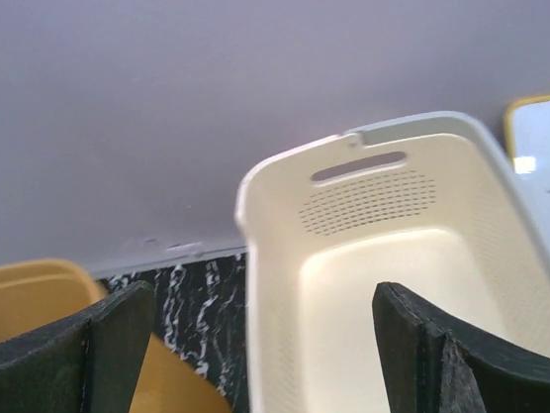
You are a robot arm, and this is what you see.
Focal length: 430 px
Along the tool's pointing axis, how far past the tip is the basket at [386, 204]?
30.9 cm
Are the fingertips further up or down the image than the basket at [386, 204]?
down
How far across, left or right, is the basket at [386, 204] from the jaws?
right 14.4 cm
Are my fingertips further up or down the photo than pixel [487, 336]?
up
